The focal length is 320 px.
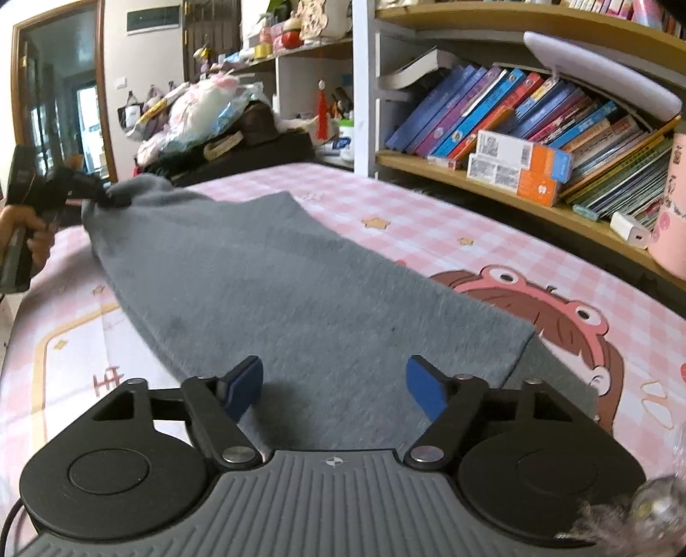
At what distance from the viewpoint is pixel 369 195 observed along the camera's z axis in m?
0.480

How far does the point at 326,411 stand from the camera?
128 millimetres

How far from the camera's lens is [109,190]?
0.328 meters

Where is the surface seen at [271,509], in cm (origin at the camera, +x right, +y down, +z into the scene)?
(-1.0, 3.6, 4.2)

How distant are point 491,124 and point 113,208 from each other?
0.558 meters

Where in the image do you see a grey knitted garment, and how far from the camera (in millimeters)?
(274, 291), 189 millimeters

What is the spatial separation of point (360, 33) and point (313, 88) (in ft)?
1.481

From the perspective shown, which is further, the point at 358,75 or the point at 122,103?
the point at 122,103

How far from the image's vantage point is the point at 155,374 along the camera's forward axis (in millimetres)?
172

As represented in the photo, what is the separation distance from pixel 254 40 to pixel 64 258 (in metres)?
1.272

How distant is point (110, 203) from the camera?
0.326 meters

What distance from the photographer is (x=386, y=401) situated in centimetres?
12.9

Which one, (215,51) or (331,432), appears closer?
(331,432)

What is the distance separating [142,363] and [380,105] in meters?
0.568

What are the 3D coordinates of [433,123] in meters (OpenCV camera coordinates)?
(0.187, -0.295, 0.509)

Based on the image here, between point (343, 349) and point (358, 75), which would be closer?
point (343, 349)

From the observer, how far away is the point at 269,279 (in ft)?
0.644

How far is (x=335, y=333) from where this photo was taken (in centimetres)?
16.5

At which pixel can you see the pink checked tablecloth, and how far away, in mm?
(471, 239), 347 mm
